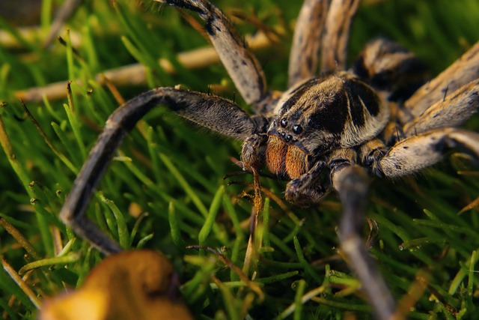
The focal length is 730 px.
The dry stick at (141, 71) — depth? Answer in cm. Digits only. 7.8
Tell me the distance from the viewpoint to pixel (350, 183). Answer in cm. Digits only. 5.4
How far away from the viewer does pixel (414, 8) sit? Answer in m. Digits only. 0.089
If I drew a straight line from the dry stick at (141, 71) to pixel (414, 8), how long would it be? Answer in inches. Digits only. 1.4
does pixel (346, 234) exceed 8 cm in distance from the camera no
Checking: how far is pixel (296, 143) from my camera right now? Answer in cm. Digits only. 6.3
